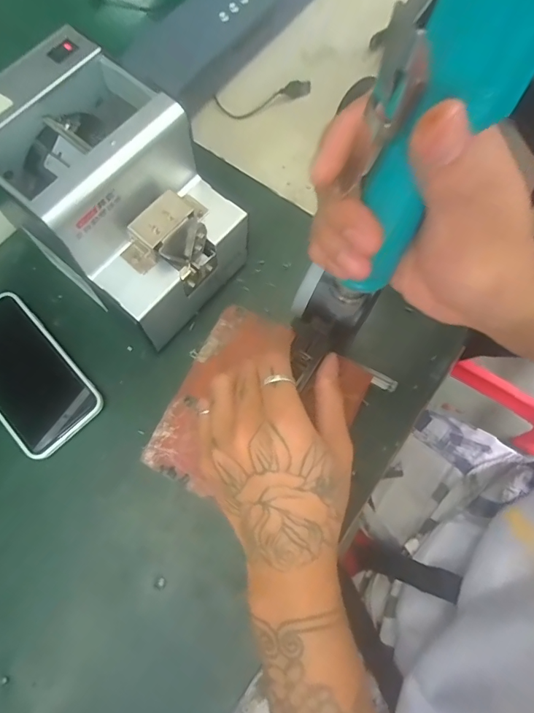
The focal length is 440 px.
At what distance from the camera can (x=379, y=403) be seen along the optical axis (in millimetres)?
384

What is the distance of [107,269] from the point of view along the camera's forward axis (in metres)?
0.321

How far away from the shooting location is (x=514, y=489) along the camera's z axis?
0.476m

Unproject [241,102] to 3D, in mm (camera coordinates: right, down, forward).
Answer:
(-28, -278, 472)

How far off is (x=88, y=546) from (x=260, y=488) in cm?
17.5

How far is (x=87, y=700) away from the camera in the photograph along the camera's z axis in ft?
1.024

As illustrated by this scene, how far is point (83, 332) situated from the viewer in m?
0.393

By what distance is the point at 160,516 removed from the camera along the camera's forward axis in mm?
352

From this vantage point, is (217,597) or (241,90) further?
(241,90)

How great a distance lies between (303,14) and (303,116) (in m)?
0.143

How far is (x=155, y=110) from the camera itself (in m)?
0.287

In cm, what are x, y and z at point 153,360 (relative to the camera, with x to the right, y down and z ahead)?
(-10.2, 0.3, 38.7)

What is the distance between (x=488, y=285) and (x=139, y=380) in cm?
28.2

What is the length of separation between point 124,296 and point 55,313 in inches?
4.64

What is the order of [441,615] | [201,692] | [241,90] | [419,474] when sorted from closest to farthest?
1. [201,692]
2. [441,615]
3. [241,90]
4. [419,474]

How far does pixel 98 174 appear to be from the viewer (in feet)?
0.915

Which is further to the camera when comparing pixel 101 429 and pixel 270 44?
pixel 270 44

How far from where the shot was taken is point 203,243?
1.086 ft

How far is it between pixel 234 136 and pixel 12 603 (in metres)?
0.468

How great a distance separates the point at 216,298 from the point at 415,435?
0.312 m

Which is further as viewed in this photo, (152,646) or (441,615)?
(441,615)

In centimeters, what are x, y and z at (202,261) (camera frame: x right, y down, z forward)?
(-5.1, -7.5, 33.9)

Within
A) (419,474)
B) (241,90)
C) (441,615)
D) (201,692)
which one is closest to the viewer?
(201,692)
